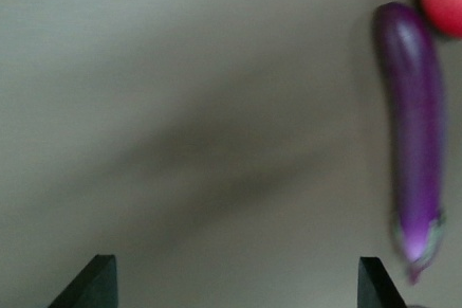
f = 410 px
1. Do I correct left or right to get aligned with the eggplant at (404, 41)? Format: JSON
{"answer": "right"}
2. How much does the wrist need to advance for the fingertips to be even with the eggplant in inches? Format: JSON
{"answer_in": 5.4}
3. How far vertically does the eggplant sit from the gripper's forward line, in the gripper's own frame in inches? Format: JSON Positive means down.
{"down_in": -3.9}
